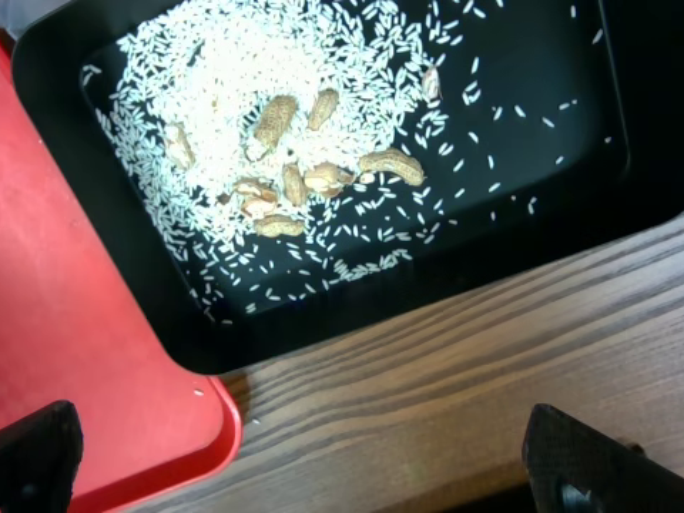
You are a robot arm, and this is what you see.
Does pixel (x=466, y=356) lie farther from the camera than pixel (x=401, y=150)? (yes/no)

yes

